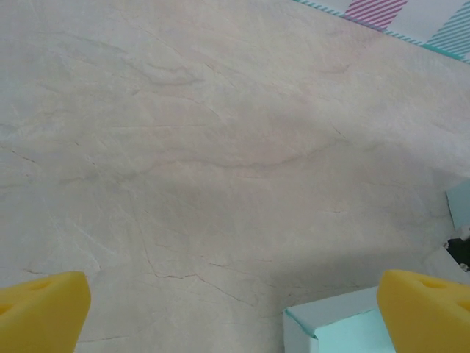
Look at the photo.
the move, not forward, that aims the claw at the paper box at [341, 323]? Shift 8.0 cm right and 11.3 cm down.
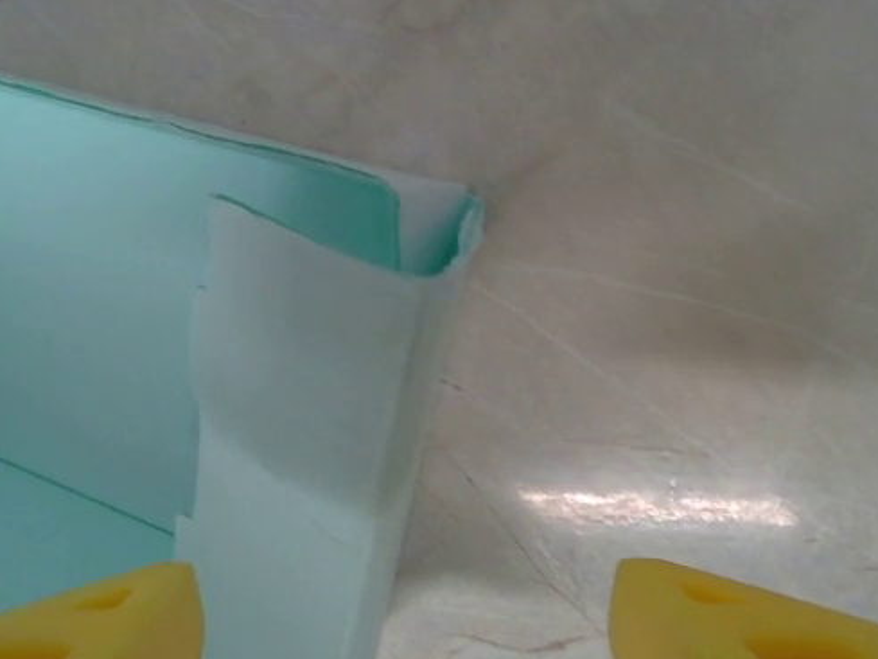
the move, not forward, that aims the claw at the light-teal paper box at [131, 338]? Shift 6.0 cm left and 0.1 cm up.
